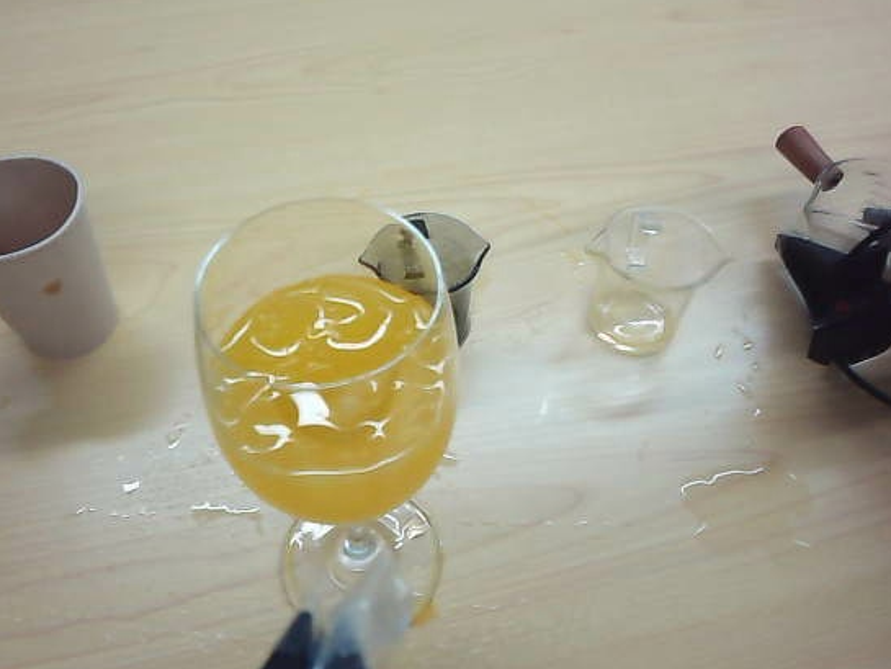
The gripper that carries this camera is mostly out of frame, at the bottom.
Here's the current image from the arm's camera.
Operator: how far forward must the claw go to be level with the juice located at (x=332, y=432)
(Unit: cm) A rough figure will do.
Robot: Looks like 10 cm.
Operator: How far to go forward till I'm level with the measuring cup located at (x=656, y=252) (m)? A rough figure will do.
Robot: The measuring cup located at (x=656, y=252): 0.37 m.
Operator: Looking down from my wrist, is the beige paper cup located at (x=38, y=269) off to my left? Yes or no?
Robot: yes
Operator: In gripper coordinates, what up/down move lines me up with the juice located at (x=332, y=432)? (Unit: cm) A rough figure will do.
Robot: The gripper's vertical error to the juice located at (x=332, y=432), expressed in its own frame, is 4 cm down.
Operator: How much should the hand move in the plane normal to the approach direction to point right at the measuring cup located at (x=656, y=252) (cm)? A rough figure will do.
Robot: To line the gripper up with the measuring cup located at (x=656, y=252) in its own frame, it should move 17 cm to the right and 9 cm down.
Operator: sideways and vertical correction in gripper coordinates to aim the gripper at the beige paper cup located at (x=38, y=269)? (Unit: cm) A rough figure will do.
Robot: It's 16 cm to the left and 6 cm down in the gripper's frame.
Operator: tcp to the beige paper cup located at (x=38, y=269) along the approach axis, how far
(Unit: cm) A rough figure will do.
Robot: 26 cm or so.
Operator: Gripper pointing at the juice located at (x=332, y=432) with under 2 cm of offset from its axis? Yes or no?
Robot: no
